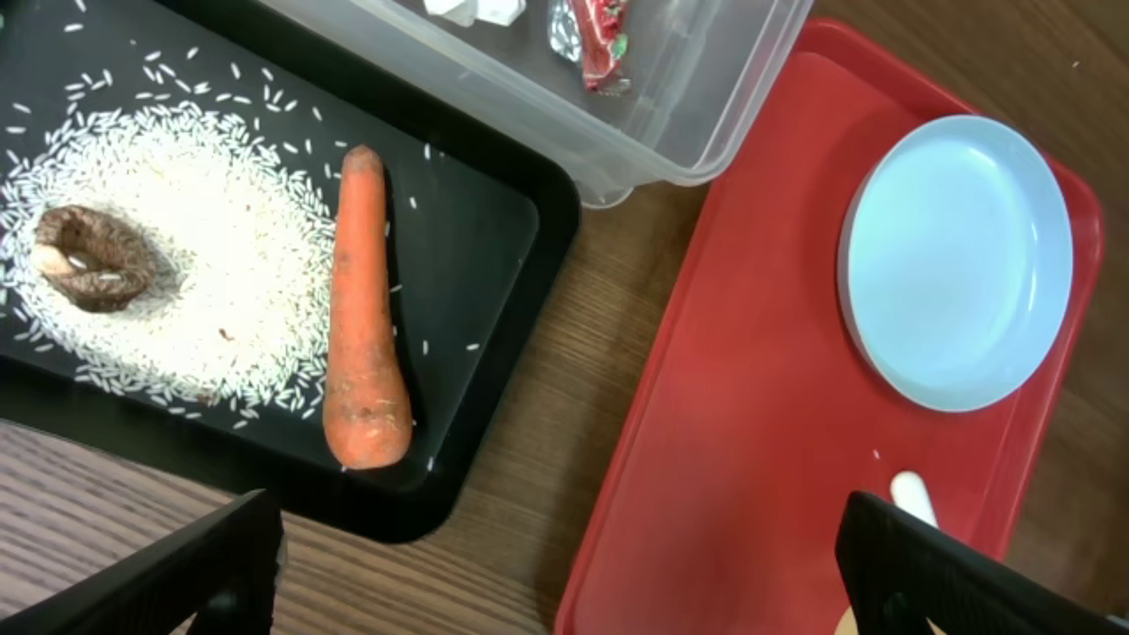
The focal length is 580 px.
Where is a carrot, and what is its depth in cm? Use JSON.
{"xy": [366, 394], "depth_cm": 24.7}
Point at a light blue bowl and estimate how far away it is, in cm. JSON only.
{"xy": [955, 246], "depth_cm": 37.7}
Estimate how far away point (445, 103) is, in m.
0.252
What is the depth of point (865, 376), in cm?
36.5
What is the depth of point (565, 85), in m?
0.292
